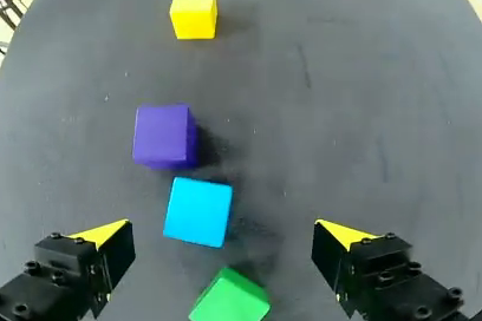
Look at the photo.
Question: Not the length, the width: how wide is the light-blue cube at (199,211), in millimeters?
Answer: 31 mm.

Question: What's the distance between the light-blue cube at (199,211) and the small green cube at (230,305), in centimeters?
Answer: 5.0 cm.

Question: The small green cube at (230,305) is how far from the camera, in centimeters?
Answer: 10.1 cm.

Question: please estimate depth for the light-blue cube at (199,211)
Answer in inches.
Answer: 4.6 in.

